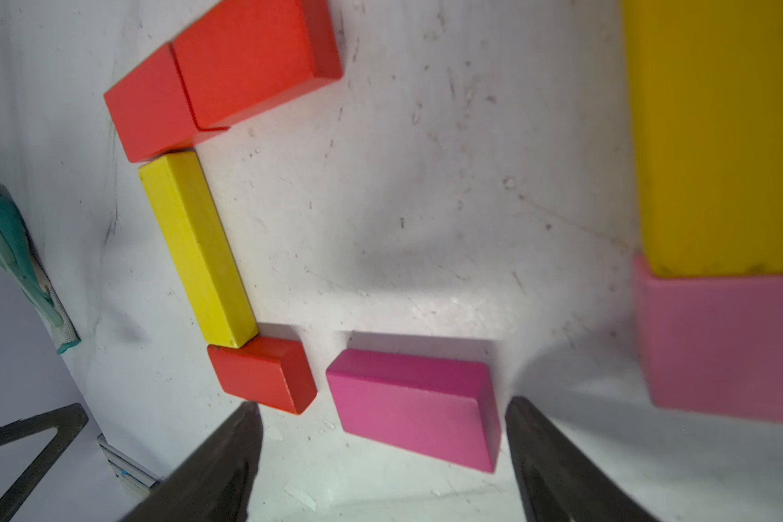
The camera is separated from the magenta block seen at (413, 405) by 10.6 centimetres.
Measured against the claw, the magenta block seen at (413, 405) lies right.
